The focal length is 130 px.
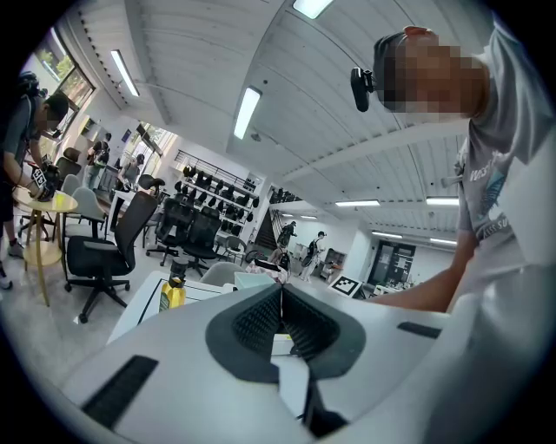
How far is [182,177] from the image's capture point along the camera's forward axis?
8.392 feet

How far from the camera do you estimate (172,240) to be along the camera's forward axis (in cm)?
166.1

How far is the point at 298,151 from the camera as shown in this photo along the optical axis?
8.609 ft

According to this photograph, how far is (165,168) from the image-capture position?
20.029 feet

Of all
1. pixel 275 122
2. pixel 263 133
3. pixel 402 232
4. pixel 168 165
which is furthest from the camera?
pixel 168 165

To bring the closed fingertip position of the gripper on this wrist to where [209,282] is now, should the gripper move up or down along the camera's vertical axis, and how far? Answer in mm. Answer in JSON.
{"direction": "down", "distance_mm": 347}

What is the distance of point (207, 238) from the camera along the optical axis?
2.18 meters

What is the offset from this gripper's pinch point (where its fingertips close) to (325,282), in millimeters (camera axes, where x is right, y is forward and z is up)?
(1635, 4354, -2185)

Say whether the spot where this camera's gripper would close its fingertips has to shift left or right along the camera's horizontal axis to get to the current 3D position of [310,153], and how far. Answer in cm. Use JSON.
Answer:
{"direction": "right", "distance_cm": 62.3}

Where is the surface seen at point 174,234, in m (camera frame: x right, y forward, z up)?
(-1.663, 1.724, -0.201)

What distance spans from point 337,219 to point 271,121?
425.5 centimetres

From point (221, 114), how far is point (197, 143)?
159.2 centimetres

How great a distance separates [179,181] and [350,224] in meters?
5.50

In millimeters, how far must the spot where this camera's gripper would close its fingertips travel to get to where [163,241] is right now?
2307

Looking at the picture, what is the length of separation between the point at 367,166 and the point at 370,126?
0.92 metres

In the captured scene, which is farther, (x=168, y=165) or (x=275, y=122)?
(x=168, y=165)

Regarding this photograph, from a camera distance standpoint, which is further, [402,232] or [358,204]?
[402,232]

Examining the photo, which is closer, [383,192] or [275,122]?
[275,122]

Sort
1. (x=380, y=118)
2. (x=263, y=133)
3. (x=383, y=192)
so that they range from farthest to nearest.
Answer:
(x=383, y=192) > (x=263, y=133) > (x=380, y=118)

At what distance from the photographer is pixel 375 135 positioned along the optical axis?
1475mm

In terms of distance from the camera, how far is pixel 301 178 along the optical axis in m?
3.68

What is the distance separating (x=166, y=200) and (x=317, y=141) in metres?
2.71

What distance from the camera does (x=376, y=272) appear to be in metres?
4.64

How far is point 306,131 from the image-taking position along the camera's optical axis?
6.568ft

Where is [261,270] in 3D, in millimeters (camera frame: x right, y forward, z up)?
(-225, 1515, -583)

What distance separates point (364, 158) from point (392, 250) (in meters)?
4.72

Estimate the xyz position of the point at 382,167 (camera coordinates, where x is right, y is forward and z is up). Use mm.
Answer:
(1898, 1991, 1010)
